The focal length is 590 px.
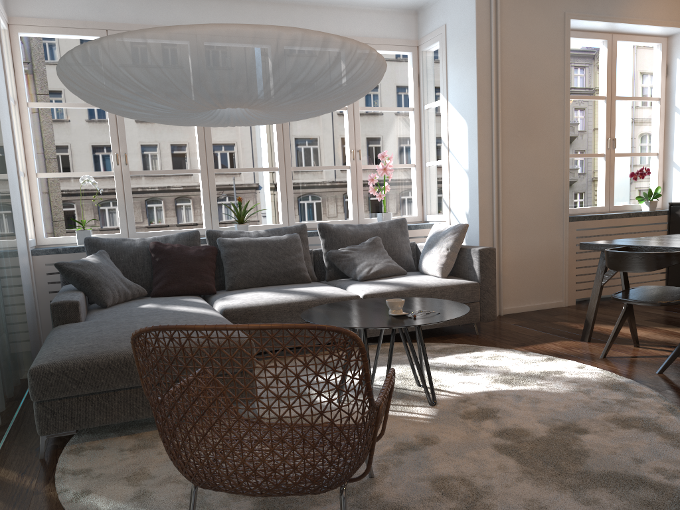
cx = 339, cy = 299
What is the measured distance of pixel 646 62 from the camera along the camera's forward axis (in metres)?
45.3

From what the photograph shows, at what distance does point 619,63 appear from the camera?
812 inches

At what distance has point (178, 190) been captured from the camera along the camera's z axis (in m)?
57.2

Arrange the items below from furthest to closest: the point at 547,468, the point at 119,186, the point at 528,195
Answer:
the point at 528,195 → the point at 119,186 → the point at 547,468

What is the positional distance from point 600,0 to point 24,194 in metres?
13.1

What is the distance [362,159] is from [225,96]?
173 feet

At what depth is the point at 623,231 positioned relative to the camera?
5.52 metres

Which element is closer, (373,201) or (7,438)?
(7,438)

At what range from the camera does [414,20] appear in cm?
553

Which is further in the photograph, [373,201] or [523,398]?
[373,201]

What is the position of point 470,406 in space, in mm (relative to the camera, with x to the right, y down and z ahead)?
(633, 522, 2847)

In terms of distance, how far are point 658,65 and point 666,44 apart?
36.6ft

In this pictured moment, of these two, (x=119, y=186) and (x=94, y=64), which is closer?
(x=94, y=64)

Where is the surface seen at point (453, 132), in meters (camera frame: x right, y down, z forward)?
(1.00, -1.47, 5.17)

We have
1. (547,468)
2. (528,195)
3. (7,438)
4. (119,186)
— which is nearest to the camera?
(547,468)

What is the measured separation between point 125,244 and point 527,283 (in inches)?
133

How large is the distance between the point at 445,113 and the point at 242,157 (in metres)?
53.9

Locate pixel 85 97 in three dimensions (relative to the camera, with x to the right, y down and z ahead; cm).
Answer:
(-110, -87, 254)

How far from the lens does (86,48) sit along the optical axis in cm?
215

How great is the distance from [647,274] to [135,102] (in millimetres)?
5111

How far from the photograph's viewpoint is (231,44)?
2.07m

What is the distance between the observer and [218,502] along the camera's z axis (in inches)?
79.8

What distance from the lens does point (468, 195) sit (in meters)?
5.06
